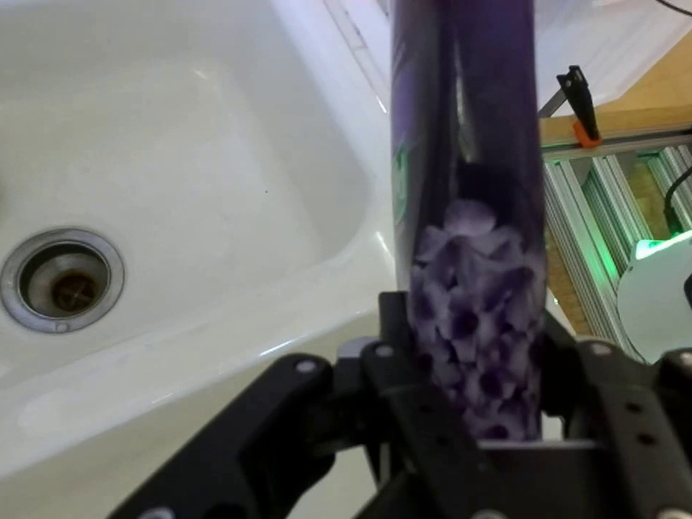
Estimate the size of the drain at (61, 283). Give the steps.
True size ≈ 10.8 cm
Edge pixels: (61, 229), (61, 332)
Size in the image = 332 − 229 = 103 px
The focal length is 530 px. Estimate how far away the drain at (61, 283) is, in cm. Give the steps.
Distance = focal length × true size / size in the image = 530 × 10.8 / 103 = 55.6 cm
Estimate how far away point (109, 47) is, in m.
0.57
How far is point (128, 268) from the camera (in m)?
0.56
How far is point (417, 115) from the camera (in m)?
0.13
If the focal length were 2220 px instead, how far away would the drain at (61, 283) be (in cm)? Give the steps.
Distance = focal length × true size / size in the image = 2220 × 10.8 / 103 = 232.8 cm
